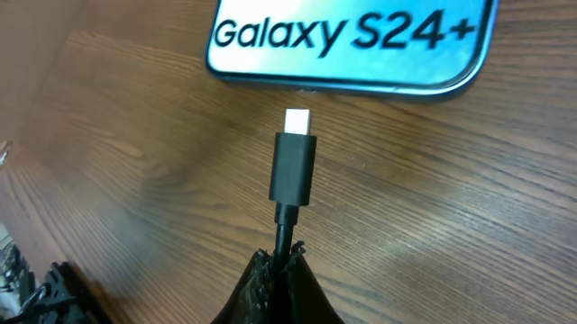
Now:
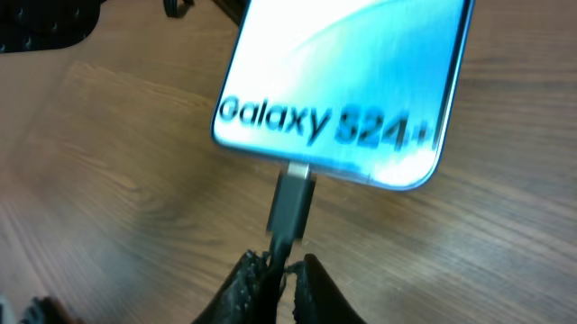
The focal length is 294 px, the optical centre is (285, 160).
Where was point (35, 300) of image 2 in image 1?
[55, 265]
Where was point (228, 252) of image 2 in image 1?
[235, 215]
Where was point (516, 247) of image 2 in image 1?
[535, 201]
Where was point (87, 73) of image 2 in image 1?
[85, 41]
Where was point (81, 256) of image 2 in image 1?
[94, 223]
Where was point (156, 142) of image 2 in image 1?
[158, 108]
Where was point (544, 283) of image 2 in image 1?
[565, 237]
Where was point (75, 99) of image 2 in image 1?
[76, 69]
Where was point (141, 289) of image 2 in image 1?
[153, 253]
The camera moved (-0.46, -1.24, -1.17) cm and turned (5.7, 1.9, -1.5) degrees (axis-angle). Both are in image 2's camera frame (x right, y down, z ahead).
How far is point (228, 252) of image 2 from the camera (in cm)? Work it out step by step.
Match in image 1: (235, 215)
Lens distortion: small
Without the rotation = (235, 215) rotated by (-5.7, -1.9, 1.5) degrees = (222, 245)
Disparity in y = 245 - 252 = -7 px, too small to triangulate
Depth ≈ 32.9 cm
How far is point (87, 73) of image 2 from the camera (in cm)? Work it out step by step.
Match in image 1: (85, 41)
Lens distortion: small
Without the rotation = (85, 41) rotated by (-5.7, -1.9, 1.5) degrees = (81, 66)
Disparity in y = 66 - 73 = -7 px, too small to triangulate
Depth ≈ 65.1 cm
